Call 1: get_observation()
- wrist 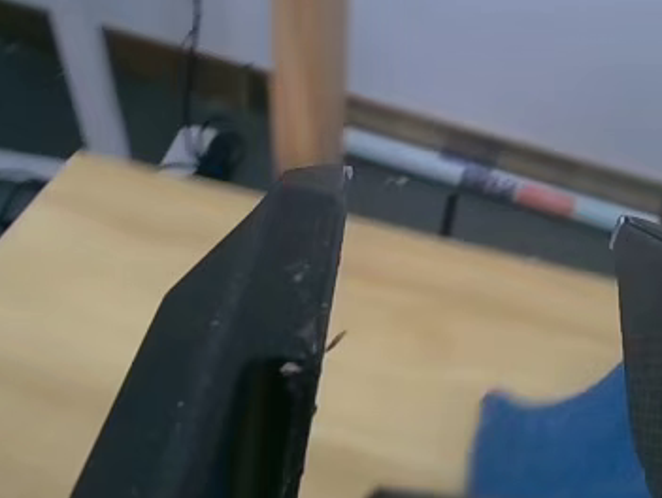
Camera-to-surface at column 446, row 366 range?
~282 mm.
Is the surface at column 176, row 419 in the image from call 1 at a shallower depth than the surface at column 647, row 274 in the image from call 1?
Yep.
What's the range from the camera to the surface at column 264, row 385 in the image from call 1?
~65 mm.
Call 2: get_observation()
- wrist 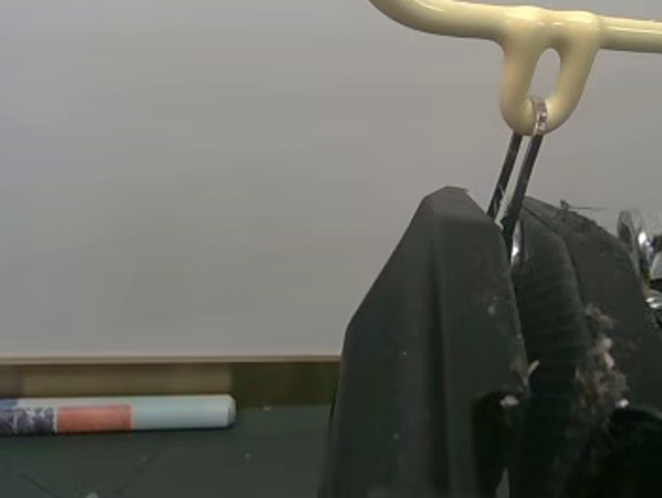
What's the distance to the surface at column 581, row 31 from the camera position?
~105 mm.
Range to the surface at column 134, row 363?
~924 mm.
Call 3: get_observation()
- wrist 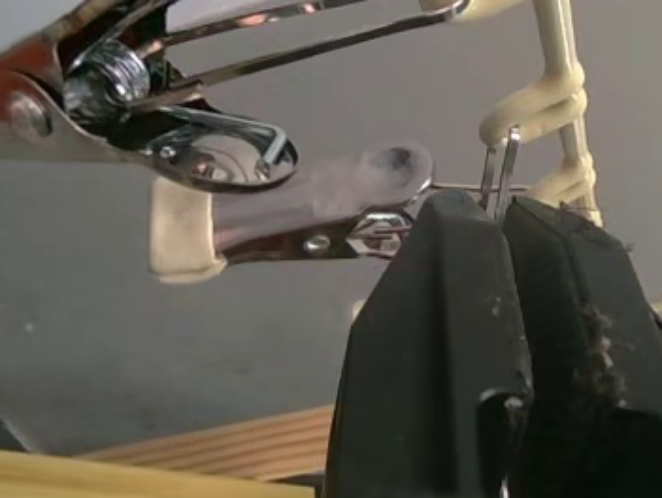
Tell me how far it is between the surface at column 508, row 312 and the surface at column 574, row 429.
~12 mm.
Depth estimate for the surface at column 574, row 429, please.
~64 mm.
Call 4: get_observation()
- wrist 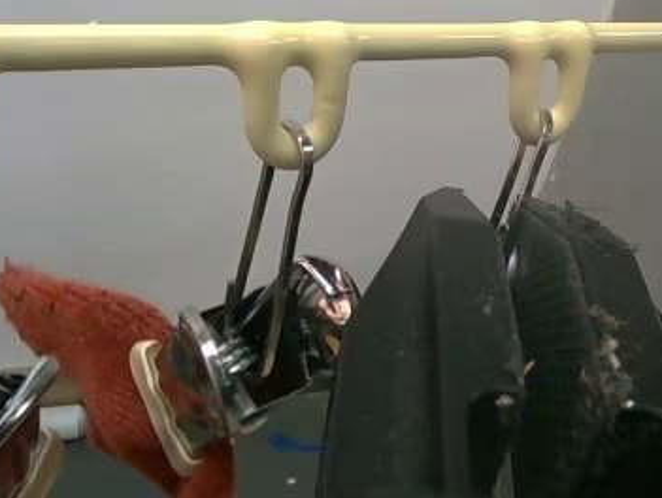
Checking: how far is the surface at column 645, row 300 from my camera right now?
~73 mm.
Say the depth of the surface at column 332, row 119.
~110 mm.
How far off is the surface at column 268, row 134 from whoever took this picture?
~108 mm.
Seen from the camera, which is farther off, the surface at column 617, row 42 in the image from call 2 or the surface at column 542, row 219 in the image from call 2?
The surface at column 617, row 42 in the image from call 2.
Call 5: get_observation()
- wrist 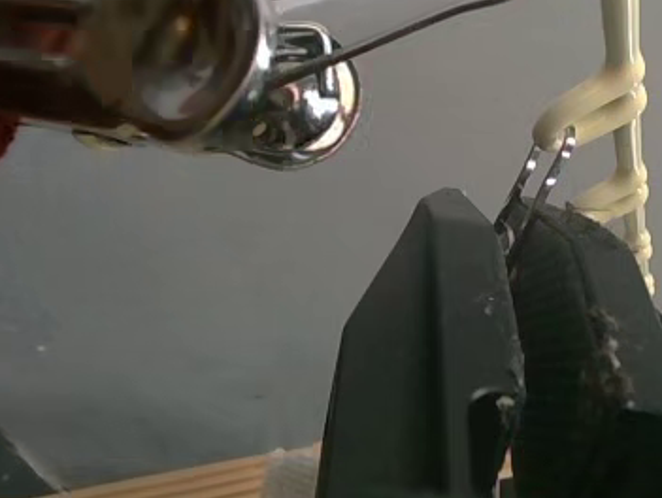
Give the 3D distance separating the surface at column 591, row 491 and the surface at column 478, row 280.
~22 mm.
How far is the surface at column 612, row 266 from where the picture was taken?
~76 mm.
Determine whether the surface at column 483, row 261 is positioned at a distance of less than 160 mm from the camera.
Yep.
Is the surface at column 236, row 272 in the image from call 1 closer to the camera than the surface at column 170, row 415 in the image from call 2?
Yep.
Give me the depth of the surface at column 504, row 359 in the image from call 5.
~66 mm.
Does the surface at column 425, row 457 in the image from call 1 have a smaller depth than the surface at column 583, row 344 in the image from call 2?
Nope.
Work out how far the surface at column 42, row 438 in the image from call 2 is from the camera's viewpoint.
~911 mm.
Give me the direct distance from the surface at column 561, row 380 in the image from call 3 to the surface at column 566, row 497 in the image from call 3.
~10 mm.
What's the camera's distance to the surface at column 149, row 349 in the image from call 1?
~67 mm.
